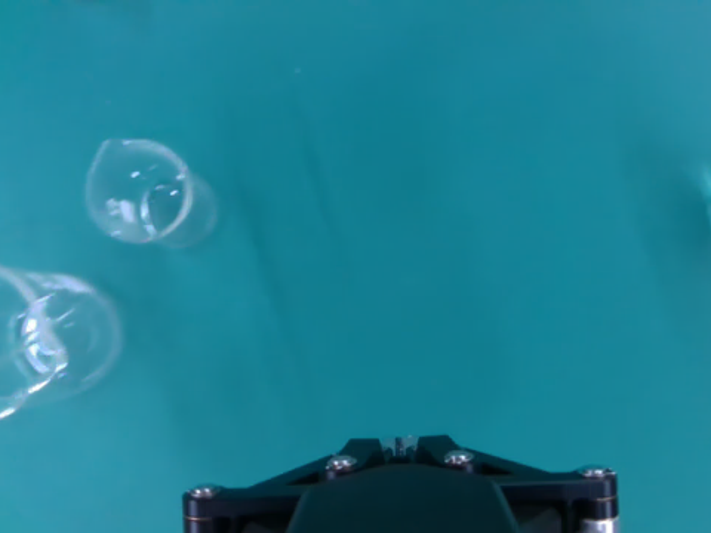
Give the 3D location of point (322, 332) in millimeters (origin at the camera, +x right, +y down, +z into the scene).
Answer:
(-22, 44, 452)

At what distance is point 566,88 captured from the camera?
17.71 inches

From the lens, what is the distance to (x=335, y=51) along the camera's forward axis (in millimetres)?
463

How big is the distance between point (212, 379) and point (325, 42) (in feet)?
0.791

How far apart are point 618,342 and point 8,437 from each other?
412 mm

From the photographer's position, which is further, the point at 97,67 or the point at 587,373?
the point at 97,67

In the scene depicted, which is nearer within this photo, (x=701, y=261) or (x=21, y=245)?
(x=701, y=261)

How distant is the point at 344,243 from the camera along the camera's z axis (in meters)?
0.454

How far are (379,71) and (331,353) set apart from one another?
0.194 m

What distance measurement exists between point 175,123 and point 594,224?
0.292m

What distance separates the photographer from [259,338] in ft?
1.492

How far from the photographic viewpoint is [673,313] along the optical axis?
43.7cm

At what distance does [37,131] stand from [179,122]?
0.096 metres

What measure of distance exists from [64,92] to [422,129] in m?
0.244

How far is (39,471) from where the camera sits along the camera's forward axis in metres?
0.460

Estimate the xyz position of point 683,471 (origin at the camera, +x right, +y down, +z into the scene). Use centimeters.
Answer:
(21.9, 13.7, 43.1)

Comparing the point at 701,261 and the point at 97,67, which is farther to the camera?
the point at 97,67

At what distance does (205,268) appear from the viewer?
0.460 metres

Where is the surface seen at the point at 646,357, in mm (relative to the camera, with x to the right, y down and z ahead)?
(195, 61, 437)

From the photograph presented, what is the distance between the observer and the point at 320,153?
45.9 cm

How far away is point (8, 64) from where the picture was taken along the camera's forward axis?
0.478 meters
